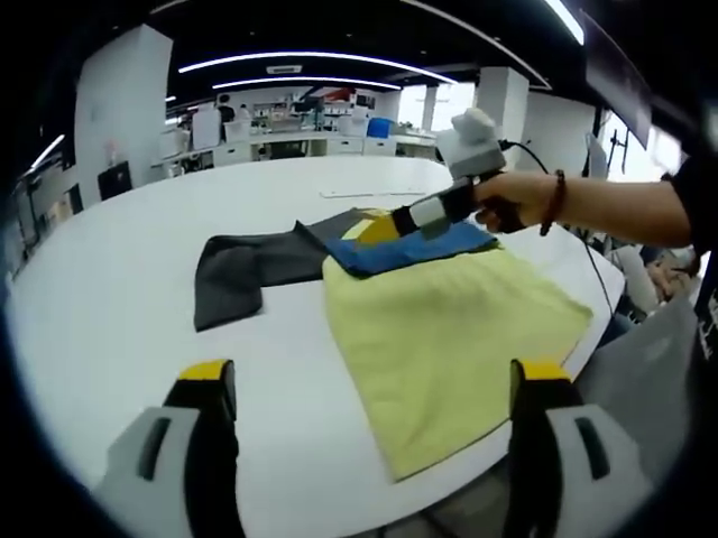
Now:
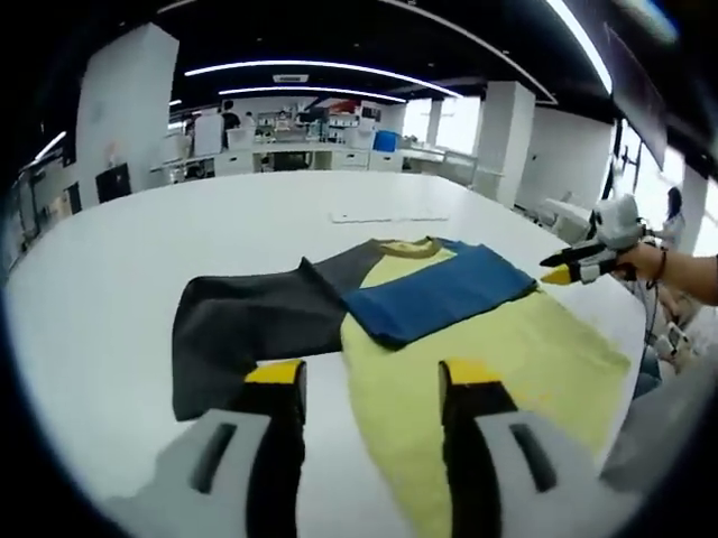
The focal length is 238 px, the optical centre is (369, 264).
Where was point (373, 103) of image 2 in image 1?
[367, 91]
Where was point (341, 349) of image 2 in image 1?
[322, 278]
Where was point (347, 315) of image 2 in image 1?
[328, 256]
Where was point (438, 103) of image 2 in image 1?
[432, 89]
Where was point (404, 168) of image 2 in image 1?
[398, 153]
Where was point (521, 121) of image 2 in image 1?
[514, 106]
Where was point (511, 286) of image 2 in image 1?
[470, 241]
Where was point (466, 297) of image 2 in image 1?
[427, 247]
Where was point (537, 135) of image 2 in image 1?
[532, 119]
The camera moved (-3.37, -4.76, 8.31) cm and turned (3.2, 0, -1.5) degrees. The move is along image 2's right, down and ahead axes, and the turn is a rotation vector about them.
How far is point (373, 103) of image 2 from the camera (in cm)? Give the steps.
Same point in image 1: (367, 91)
Lens distortion: too large to triangulate
Depth by eye ≈ 588.6 cm
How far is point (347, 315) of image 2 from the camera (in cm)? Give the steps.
Same point in image 1: (328, 256)
Lens distortion: small
With the camera's turn undone = (328, 256) rotated by (-3.2, 0, 1.5) degrees = (328, 268)
Parallax in y = 268 − 315 = -47 px
Pixels from centre = 268 − 264 = 4 px
Depth = (focal length × move down − pixels from centre × move ahead) / parallax = (238 × (-4.76) − 4 × 8.31) / (-47) = (-1132.88 − 33.24) / (-47) = -1166.12 / (-47) = 24.8 cm
